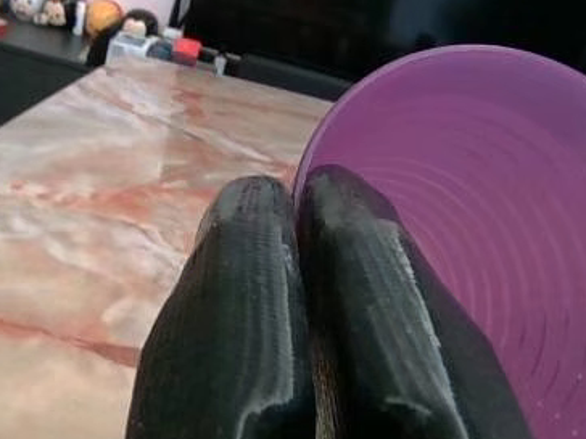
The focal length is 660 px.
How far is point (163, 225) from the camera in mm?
488

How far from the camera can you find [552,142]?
0.130 metres

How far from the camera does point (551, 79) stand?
124 millimetres

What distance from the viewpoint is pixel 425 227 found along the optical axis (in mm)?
141

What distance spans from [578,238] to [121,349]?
267 mm

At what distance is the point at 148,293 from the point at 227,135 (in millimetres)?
360

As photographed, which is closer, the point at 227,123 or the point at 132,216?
the point at 132,216

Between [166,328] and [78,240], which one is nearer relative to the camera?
[166,328]

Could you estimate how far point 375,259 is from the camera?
7.0 cm

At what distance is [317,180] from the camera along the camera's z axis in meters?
0.096

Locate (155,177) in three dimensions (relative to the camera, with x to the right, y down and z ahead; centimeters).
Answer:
(-12.1, -3.6, 56.9)

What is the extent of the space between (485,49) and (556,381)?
0.063 metres

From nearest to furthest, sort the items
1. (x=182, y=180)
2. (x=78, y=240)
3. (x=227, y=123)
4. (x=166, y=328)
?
(x=166, y=328) → (x=78, y=240) → (x=182, y=180) → (x=227, y=123)

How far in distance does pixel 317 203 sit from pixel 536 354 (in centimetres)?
6.8

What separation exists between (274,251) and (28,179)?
0.473 m

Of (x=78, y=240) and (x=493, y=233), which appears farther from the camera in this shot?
(x=78, y=240)

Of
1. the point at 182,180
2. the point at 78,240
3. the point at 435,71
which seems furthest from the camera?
the point at 182,180

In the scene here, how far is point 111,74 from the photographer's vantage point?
856 mm

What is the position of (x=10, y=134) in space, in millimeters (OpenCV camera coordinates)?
(-254, -76, 570)

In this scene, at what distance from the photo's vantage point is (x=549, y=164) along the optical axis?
0.132 metres

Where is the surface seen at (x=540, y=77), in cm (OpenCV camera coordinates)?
(4.6, -2.6, 12.4)

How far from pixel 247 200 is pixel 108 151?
0.544m

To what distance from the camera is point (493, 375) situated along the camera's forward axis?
0.065 m
